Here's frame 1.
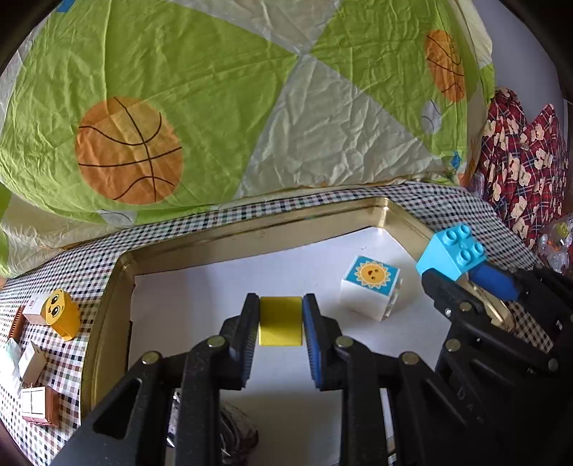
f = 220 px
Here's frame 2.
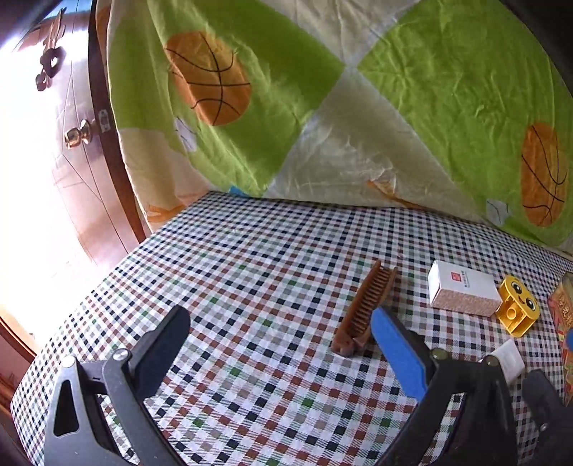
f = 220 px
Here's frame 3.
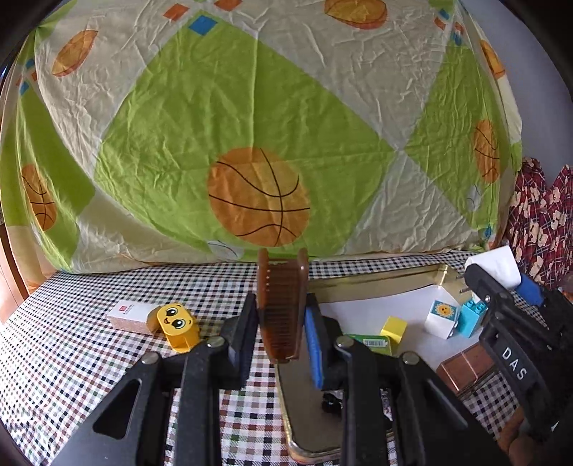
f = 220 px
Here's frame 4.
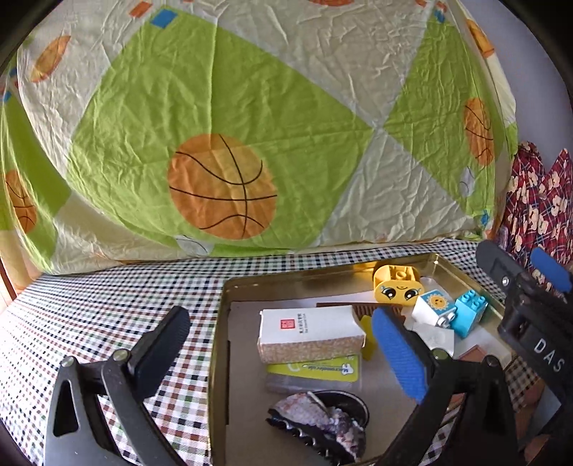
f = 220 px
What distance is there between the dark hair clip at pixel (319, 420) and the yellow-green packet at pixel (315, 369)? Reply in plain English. The segment joining the dark hair clip at pixel (319, 420) and the yellow-green packet at pixel (315, 369) has a length of 4.6 cm.
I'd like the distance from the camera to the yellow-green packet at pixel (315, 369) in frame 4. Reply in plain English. Seen from the camera, the yellow-green packet at pixel (315, 369) in frame 4 lies at a depth of 14.5 cm.
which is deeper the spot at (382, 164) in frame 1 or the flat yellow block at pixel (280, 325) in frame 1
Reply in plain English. Depth comparison of the spot at (382, 164) in frame 1 and the flat yellow block at pixel (280, 325) in frame 1: the farther is the spot at (382, 164) in frame 1.
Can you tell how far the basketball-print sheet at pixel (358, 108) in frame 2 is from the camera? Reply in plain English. The camera sees the basketball-print sheet at pixel (358, 108) in frame 2 at a depth of 22.2 cm.
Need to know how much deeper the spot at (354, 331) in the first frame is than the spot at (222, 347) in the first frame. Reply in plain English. From the viewpoint, the spot at (354, 331) in the first frame is farther than the spot at (222, 347) in the first frame by approximately 7.6 cm.
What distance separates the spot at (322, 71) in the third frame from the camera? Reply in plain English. The distance between the lens and the spot at (322, 71) in the third frame is 25.4 cm.
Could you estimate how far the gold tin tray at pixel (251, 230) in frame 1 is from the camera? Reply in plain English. The distance from the camera to the gold tin tray at pixel (251, 230) in frame 1 is 20.7 cm.
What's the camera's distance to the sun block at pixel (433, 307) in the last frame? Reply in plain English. The camera sees the sun block at pixel (433, 307) in the last frame at a depth of 18.1 cm.
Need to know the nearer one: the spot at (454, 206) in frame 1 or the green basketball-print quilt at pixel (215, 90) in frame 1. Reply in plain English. When the spot at (454, 206) in frame 1 and the green basketball-print quilt at pixel (215, 90) in frame 1 are compared by distance to the camera, the closer is the green basketball-print quilt at pixel (215, 90) in frame 1.
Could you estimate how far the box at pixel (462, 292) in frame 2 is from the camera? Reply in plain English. The box at pixel (462, 292) in frame 2 appears at a camera distance of 13.7 cm.
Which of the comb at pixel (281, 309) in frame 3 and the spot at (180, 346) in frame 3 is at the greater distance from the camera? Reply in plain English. When the comb at pixel (281, 309) in frame 3 and the spot at (180, 346) in frame 3 are compared by camera distance, the farther is the spot at (180, 346) in frame 3.
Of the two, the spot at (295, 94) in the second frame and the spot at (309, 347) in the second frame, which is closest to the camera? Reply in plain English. Out of the spot at (295, 94) in the second frame and the spot at (309, 347) in the second frame, closest to the camera is the spot at (309, 347) in the second frame.
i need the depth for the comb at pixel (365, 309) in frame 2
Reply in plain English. Along the camera's viewing axis, the comb at pixel (365, 309) in frame 2 is 15.9 cm out.
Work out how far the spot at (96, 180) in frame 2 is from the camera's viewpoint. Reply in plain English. Looking through the camera, the spot at (96, 180) in frame 2 is about 40.8 cm away.
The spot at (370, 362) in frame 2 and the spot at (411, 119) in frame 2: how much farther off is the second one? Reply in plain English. Behind the spot at (370, 362) in frame 2, at a greater camera distance, sits the spot at (411, 119) in frame 2, by 6.5 cm.
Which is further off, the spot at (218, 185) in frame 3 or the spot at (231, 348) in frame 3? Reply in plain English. Between the spot at (218, 185) in frame 3 and the spot at (231, 348) in frame 3, the greater distance from the camera belongs to the spot at (218, 185) in frame 3.
